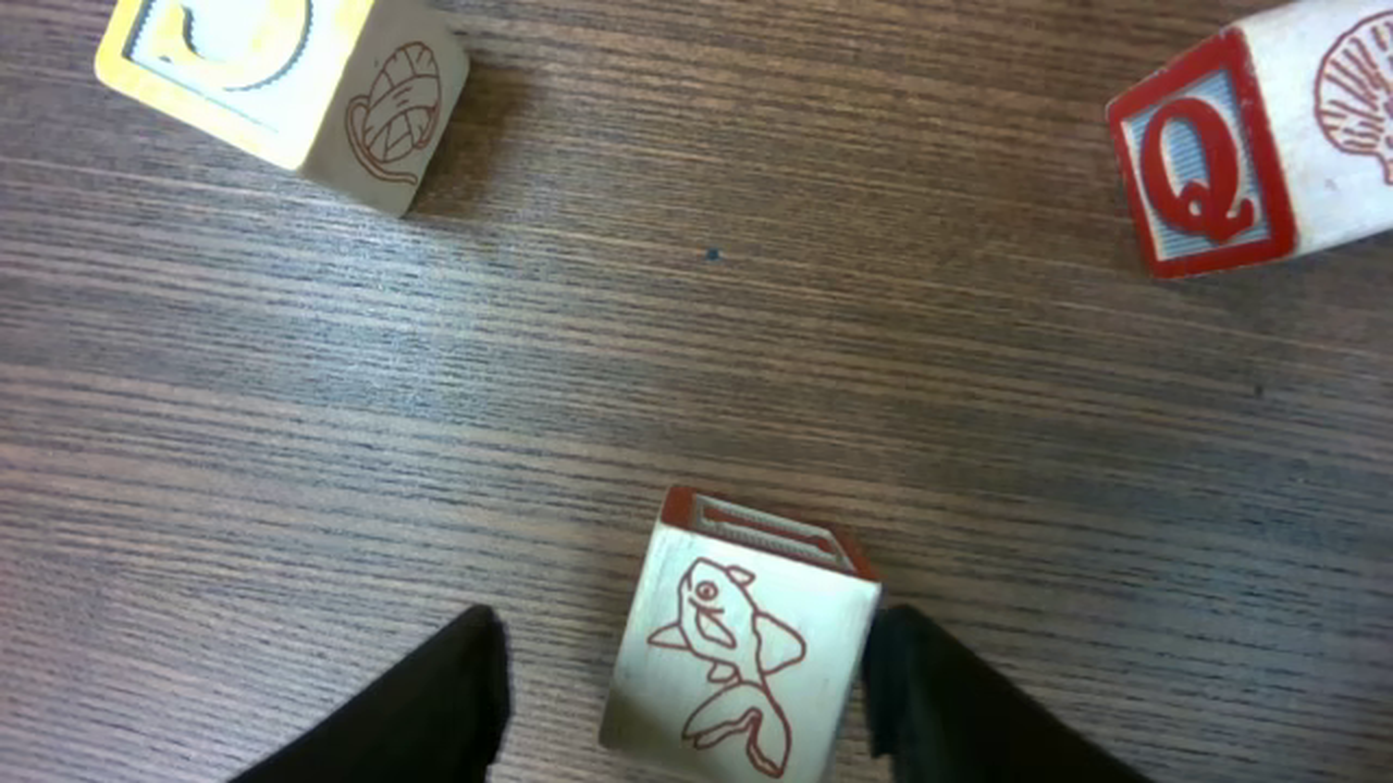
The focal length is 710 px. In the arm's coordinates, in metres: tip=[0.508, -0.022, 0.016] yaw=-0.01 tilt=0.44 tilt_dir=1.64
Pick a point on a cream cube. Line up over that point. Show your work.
Cream cube: at (756, 599)
Going straight down, the gripper lands at: (689, 643)
Gap right in the picture: about 0.009 m
Gap up in the picture: about 0.008 m
Picture right, in the arm's axes = (cos(yaw), sin(yaw)) = (cos(-0.01), sin(-0.01)) = (1.000, -0.010)
Picture up, in the arm's axes = (-sin(yaw), cos(yaw)) = (0.010, 1.000)
Move = gap right * picture right + gap up * picture up = 0.009 * (1.000, -0.010) + 0.008 * (0.010, 1.000) = (0.009, 0.008) m
Goal = tip + move = (0.508, -0.022) + (0.009, 0.008) = (0.517, -0.014) m
Length of the move = sqrt(0.009^2 + 0.008^2) = 0.012 m
Already lined up (within 0.02 m)? 0.012 < 0.02, so yes
